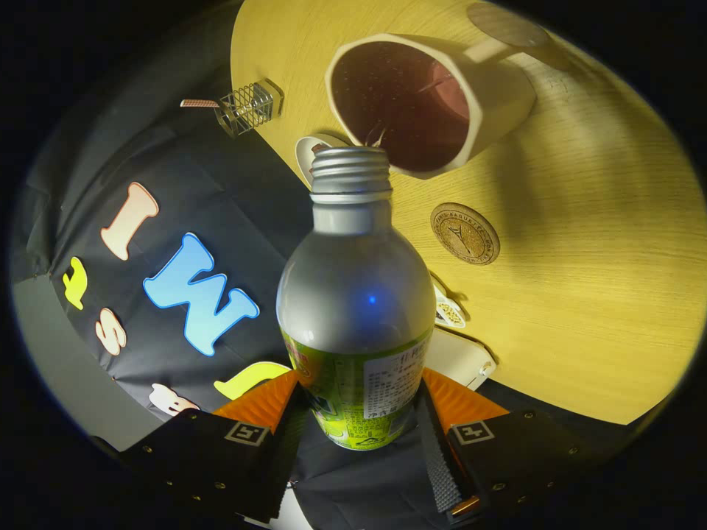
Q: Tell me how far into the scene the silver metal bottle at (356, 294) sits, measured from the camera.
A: 7.5 cm.
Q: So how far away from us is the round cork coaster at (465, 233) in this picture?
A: 25.7 cm.
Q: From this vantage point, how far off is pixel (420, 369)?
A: 10.0 cm.
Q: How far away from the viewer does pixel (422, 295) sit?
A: 8.4 cm.
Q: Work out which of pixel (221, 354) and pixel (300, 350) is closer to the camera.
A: Pixel (300, 350).
